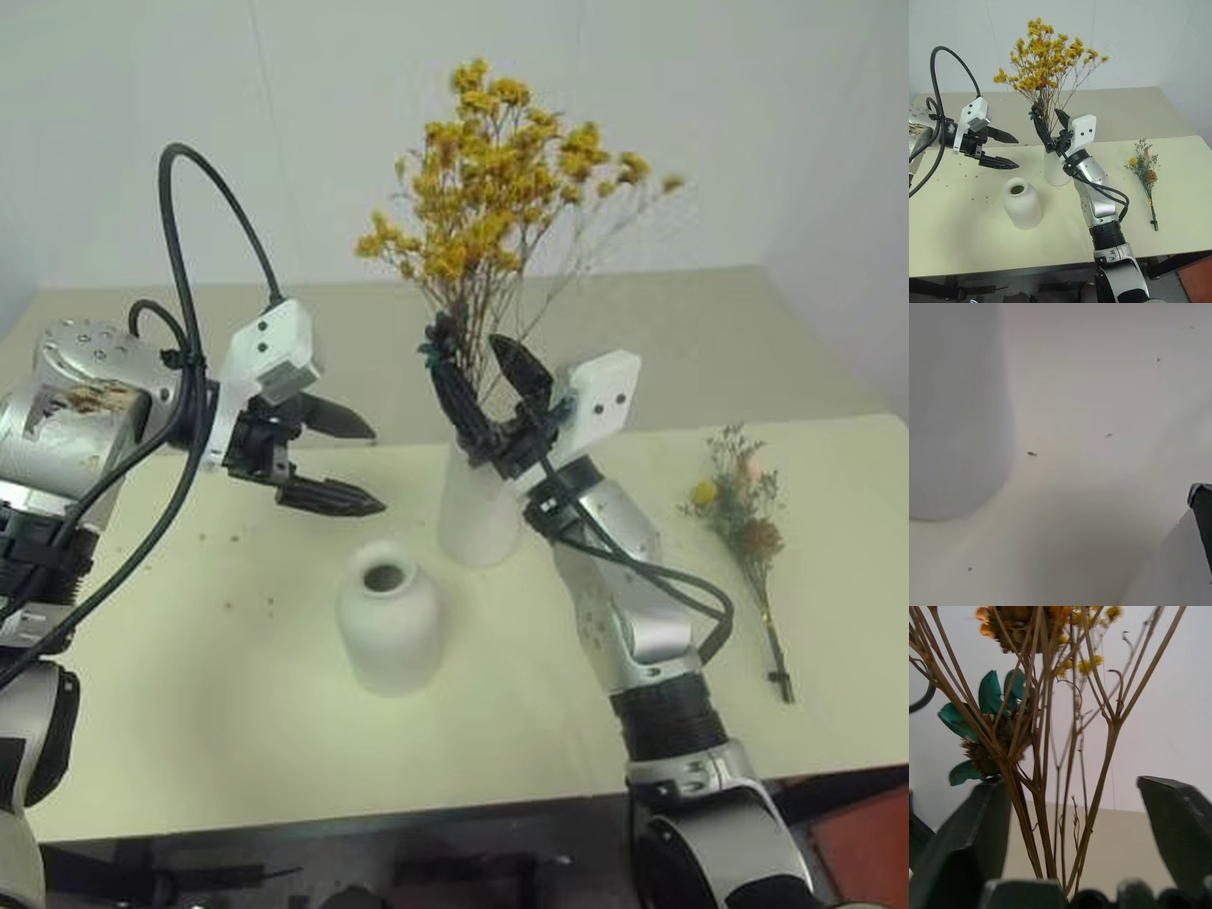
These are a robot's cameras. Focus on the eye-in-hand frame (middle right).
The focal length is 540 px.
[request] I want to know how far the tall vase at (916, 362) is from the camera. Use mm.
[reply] Looks like 165 mm.
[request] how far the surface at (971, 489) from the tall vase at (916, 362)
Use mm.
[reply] Approximately 93 mm.
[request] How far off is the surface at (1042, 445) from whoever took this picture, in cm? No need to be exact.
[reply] Maybe 29 cm.
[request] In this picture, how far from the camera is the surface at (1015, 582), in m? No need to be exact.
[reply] The surface at (1015, 582) sits about 0.25 m away.
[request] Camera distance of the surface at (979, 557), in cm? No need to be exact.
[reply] About 26 cm from the camera.
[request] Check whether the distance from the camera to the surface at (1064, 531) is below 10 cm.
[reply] no
